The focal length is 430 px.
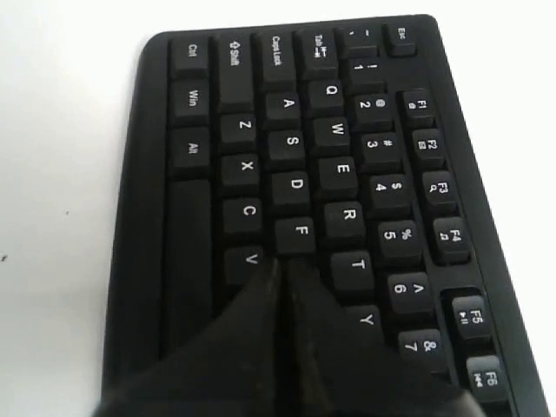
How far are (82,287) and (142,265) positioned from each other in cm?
3.0

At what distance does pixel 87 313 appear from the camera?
6.48 inches

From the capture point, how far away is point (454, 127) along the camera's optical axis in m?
0.179

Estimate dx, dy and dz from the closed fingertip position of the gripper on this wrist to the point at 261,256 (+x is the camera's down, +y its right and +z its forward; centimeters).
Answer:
(-1.0, -0.7, 3.5)

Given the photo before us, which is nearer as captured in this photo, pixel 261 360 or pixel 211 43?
pixel 261 360

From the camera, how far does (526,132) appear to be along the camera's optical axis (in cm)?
19.9

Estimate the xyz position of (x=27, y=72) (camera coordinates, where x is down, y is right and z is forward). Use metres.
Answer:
(-0.057, -0.120, 0.208)

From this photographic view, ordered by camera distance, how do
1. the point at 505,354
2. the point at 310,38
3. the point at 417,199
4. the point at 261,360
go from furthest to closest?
the point at 310,38 → the point at 417,199 → the point at 505,354 → the point at 261,360

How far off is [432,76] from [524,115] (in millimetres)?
51

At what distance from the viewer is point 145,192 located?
0.169 meters

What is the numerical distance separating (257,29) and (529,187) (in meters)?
0.140

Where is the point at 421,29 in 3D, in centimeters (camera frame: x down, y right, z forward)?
(-7.4, 6.6, 19.9)

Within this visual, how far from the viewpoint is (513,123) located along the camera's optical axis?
0.200m

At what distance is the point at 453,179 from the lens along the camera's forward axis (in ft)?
0.550

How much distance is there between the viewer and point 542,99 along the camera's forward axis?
0.676 ft

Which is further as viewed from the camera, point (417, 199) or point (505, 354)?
point (417, 199)

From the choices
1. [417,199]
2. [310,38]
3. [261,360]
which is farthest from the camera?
[310,38]

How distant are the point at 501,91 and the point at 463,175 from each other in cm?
6.5

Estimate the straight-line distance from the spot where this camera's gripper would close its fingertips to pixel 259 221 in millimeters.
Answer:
46

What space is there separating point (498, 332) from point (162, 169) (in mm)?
136

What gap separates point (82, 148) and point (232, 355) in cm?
15.5

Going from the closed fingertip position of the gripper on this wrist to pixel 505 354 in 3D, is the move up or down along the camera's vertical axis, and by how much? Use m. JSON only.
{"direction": "down", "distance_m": 0.021}

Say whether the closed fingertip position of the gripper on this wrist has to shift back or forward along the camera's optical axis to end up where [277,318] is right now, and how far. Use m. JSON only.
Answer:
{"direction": "back", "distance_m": 0.031}

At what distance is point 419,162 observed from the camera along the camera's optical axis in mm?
169

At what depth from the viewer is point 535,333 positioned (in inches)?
6.47

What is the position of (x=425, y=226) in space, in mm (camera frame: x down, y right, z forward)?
(13, 55, 161)
